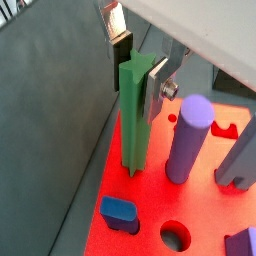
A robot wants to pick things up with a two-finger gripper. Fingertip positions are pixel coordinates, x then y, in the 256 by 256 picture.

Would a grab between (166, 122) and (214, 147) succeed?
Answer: Yes

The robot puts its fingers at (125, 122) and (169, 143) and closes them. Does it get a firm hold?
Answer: No

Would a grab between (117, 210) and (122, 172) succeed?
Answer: No

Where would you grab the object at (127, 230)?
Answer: [[117, 240], [123, 197]]

